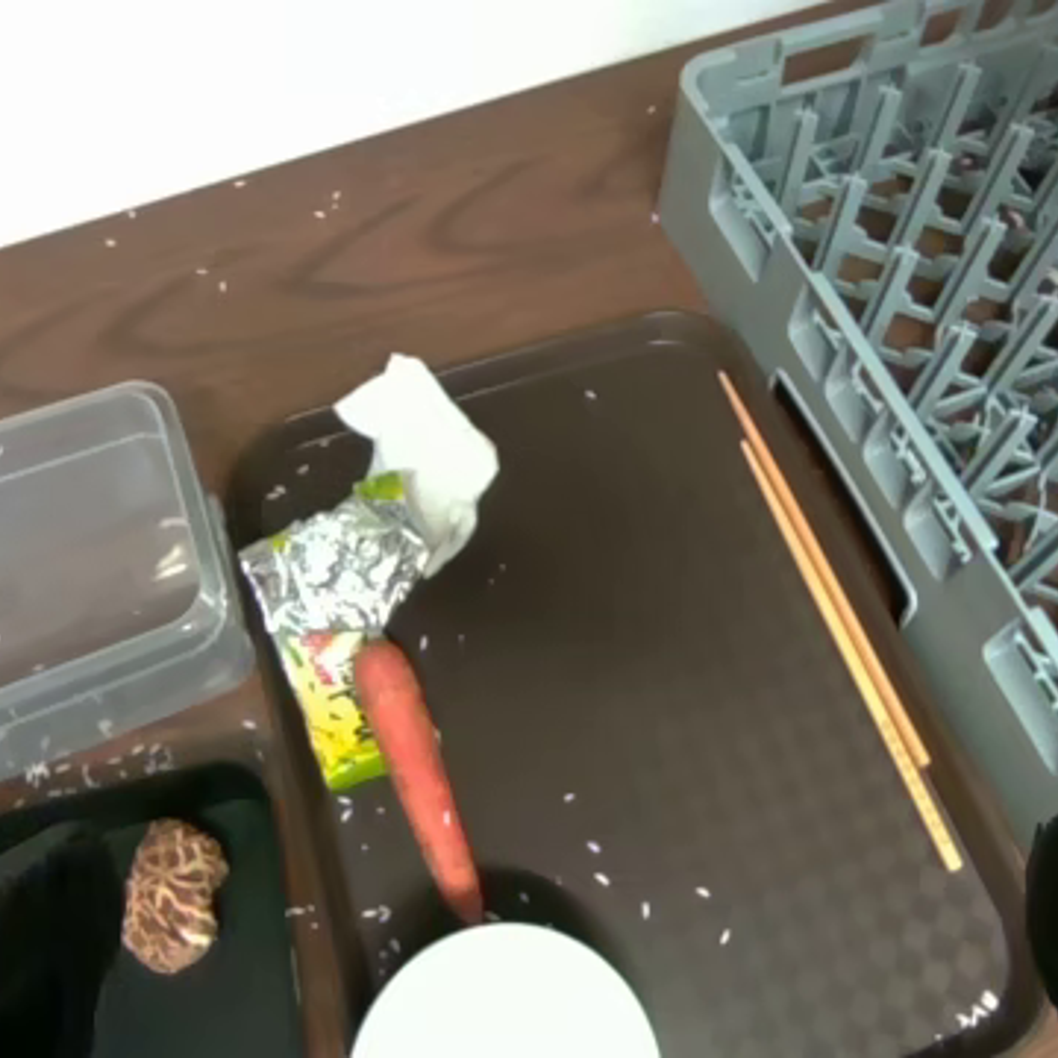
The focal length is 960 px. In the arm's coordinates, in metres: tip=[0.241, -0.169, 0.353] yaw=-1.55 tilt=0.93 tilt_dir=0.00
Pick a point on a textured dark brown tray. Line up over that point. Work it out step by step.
Textured dark brown tray: pixel (662, 739)
Going straight down, the gripper lands at: (546, 984)
Offset right in the image ≈ 0.054 m
Offset up in the image ≈ 0.110 m
Image right, in the arm's axes = (cos(yaw), sin(yaw)) = (cos(-1.55), sin(-1.55)) = (0.021, -1.000)
Image up, in the arm's axes = (-sin(yaw), cos(yaw)) = (1.000, 0.021)
Move = offset right * image right + offset up * image up = 0.054 * (0.021, -1.000) + 0.110 * (1.000, 0.021) = (0.111, -0.052) m
Goal = tip + move = (0.241, -0.169) + (0.111, -0.052) = (0.352, -0.221) m
Length of the move = sqrt(0.111^2 + (-0.052)^2) = 0.123 m
Lined up before moving (within 0.02 m)? 0.123 >= 0.02, so no
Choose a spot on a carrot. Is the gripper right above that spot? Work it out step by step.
Carrot: pixel (380, 671)
Going straight down, the gripper lands at: (546, 984)
Offset right in the image ≈ -0.079 m
Offset up in the image ≈ 0.133 m
Image right, in the arm's axes = (cos(yaw), sin(yaw)) = (cos(-1.55), sin(-1.55)) = (0.021, -1.000)
Image up, in the arm's axes = (-sin(yaw), cos(yaw)) = (1.000, 0.021)
Move = offset right * image right + offset up * image up = -0.079 * (0.021, -1.000) + 0.133 * (1.000, 0.021) = (0.131, 0.082) m
Goal = tip + move = (0.241, -0.169) + (0.131, 0.082) = (0.372, -0.087) m
Length of the move = sqrt(0.131^2 + 0.082^2) = 0.155 m
Lined up (within 0.02 m)? 0.155 >= 0.02, so no
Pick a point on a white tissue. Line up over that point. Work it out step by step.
White tissue: pixel (401, 409)
Going straight down, the gripper lands at: (546, 984)
Offset right in the image ≈ -0.084 m
Offset up in the image ≈ 0.286 m
Image right, in the arm's axes = (cos(yaw), sin(yaw)) = (cos(-1.55), sin(-1.55)) = (0.021, -1.000)
Image up, in the arm's axes = (-sin(yaw), cos(yaw)) = (1.000, 0.021)
Move = offset right * image right + offset up * image up = -0.084 * (0.021, -1.000) + 0.286 * (1.000, 0.021) = (0.284, 0.090) m
Goal = tip + move = (0.241, -0.169) + (0.284, 0.090) = (0.525, -0.079) m
Length of the move = sqrt(0.284^2 + 0.090^2) = 0.298 m
Lined up before moving (within 0.02 m)? 0.298 >= 0.02, so no
